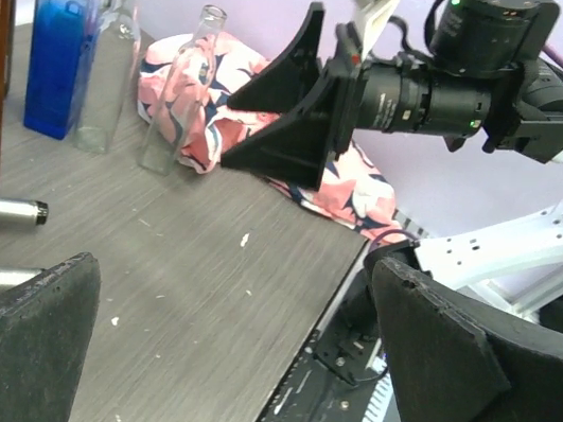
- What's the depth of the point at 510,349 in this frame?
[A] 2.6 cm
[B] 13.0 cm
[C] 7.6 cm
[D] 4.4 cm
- C
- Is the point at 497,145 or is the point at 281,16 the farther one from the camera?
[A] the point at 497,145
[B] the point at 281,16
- B
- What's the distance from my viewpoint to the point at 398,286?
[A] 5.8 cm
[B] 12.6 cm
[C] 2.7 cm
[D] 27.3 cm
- B
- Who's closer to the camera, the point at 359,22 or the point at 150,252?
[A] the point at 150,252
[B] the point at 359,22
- B
